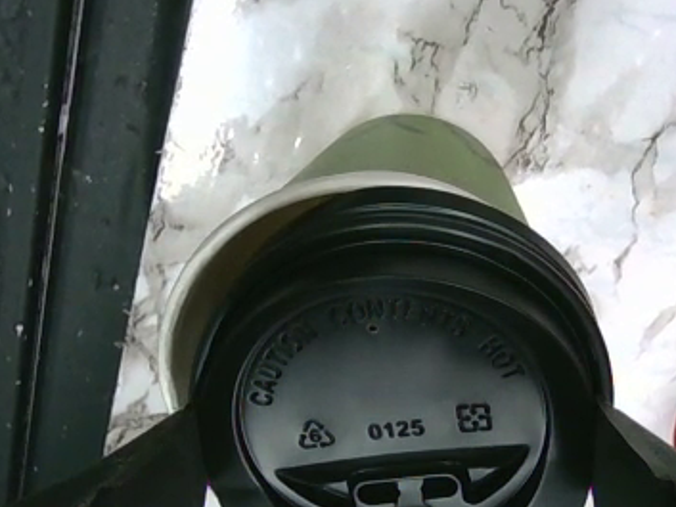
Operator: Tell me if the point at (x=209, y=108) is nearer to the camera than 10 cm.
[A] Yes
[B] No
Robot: B
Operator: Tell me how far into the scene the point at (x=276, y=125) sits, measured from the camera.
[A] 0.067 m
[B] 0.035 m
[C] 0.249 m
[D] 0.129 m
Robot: C
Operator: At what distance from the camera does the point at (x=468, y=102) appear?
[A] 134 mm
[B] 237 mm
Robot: B
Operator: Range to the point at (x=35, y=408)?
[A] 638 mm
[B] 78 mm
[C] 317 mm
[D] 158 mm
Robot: C
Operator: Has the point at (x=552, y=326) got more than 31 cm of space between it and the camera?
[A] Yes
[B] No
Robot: B
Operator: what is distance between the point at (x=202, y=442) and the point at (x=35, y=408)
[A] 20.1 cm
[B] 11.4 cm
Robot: A
